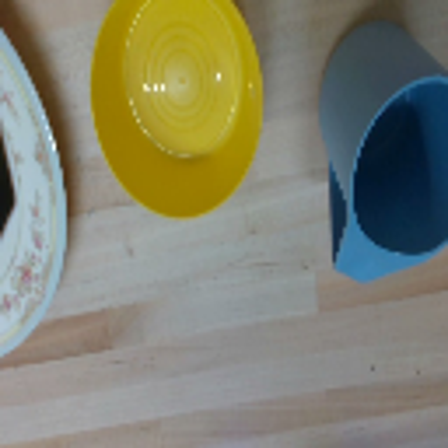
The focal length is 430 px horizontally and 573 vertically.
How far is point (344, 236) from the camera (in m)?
0.274
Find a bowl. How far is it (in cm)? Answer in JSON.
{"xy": [176, 85], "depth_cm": 34.0}
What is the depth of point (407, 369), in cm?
43.0
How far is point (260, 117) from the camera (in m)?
0.311
